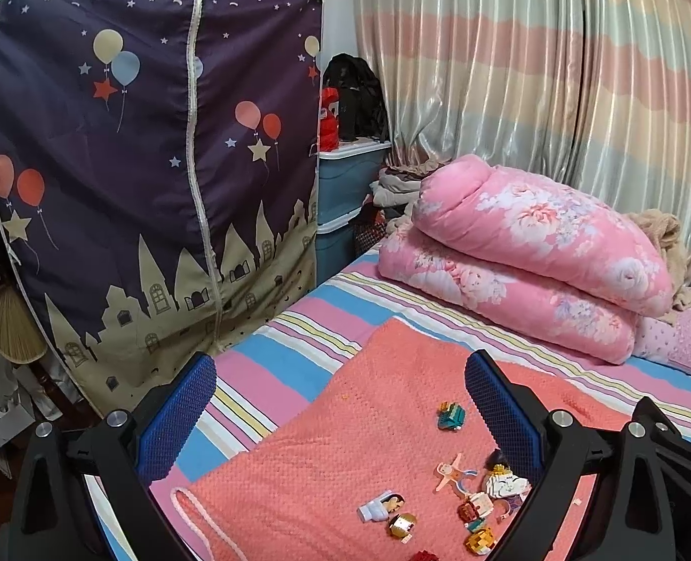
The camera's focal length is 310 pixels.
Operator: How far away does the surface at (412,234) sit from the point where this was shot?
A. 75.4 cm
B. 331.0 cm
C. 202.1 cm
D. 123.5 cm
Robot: A
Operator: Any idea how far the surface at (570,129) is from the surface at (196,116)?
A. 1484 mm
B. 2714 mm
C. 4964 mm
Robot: A
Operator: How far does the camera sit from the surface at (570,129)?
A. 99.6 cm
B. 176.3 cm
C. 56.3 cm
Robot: A
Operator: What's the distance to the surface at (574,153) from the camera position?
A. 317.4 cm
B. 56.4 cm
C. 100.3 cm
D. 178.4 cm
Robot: C
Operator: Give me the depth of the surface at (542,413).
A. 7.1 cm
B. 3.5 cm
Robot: A
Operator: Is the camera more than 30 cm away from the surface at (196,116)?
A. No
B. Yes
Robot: B
